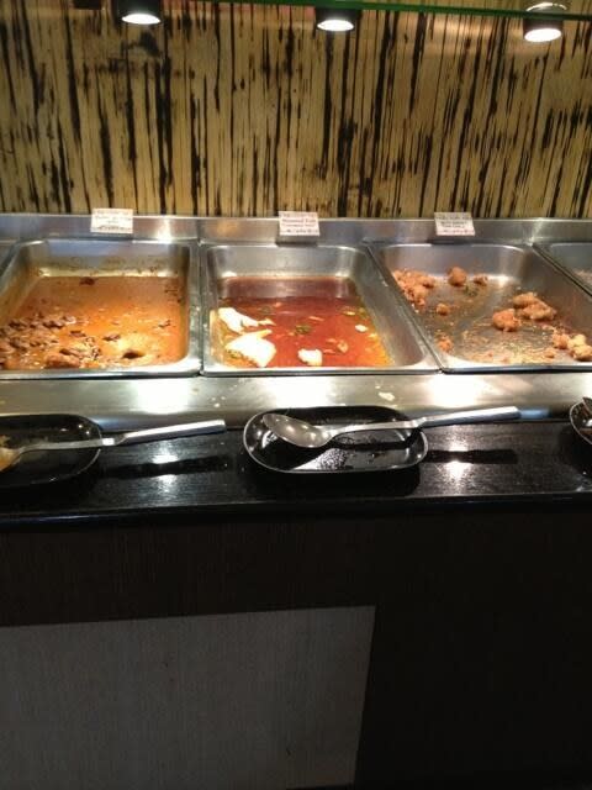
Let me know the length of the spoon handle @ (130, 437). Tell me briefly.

Measured end to end, the spoon handle @ (130, 437) is approximately 0.23 meters.

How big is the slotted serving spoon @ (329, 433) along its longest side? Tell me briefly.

The longest measurement of the slotted serving spoon @ (329, 433) is around 0.29 meters.

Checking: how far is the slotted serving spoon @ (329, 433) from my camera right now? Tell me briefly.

In camera coordinates, the slotted serving spoon @ (329, 433) has a depth of 1.06 meters.

